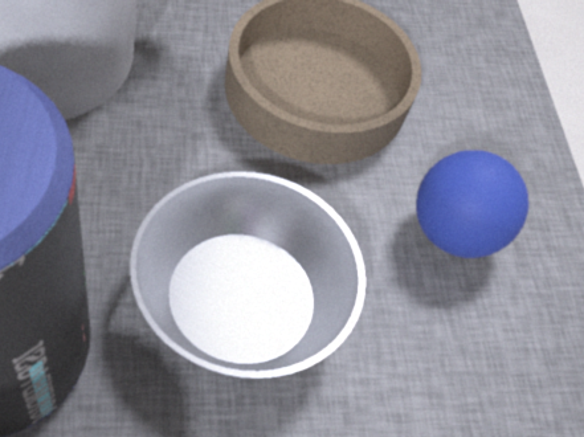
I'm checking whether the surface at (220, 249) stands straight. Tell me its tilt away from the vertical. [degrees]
90 degrees
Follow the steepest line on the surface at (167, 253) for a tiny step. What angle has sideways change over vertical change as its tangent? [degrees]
36 degrees
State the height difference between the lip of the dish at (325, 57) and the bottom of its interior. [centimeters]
1.9 centimeters
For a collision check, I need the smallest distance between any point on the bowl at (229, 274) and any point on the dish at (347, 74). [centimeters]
3.4 centimeters
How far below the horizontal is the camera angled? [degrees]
54 degrees
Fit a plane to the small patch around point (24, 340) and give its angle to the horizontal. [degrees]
90 degrees
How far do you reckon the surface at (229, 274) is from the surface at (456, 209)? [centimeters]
8.9 centimeters
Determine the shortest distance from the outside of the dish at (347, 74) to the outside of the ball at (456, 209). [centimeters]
2.8 centimeters
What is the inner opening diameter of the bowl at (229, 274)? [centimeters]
8.0 centimeters
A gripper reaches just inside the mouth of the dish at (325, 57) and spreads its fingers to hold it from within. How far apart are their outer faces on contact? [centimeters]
7.8 centimeters
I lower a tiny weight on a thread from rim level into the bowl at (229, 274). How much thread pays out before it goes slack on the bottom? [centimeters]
2.2 centimeters
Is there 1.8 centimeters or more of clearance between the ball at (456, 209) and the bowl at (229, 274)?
yes
